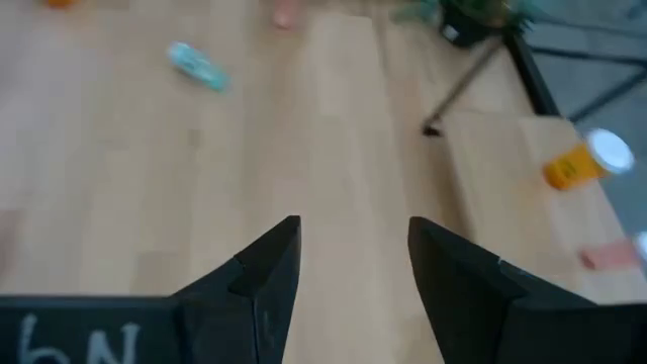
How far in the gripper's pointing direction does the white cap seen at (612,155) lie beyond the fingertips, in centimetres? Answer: 21.8
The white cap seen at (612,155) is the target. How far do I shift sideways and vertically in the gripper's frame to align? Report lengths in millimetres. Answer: right: 278, then down: 35
